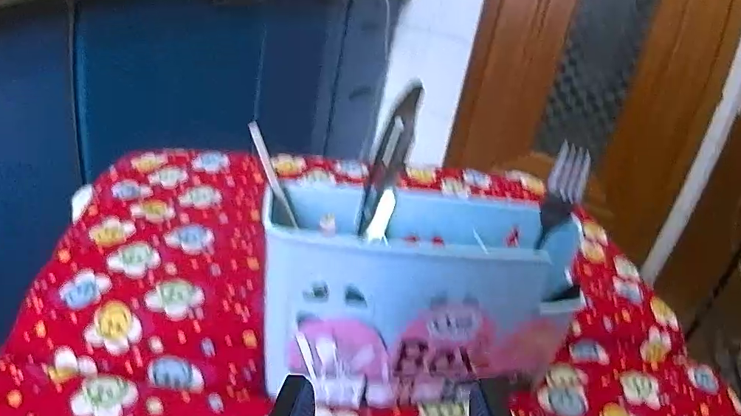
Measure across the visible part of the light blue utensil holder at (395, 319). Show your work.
Real span: about 12.7 cm
Edge pixels: (419, 402), (425, 191)
Span in pixels = sqrt((425 - 419)^2 + (402 - 191)^2) = 211 px
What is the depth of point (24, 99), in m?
0.429
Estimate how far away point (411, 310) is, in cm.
23.0
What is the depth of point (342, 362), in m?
0.241
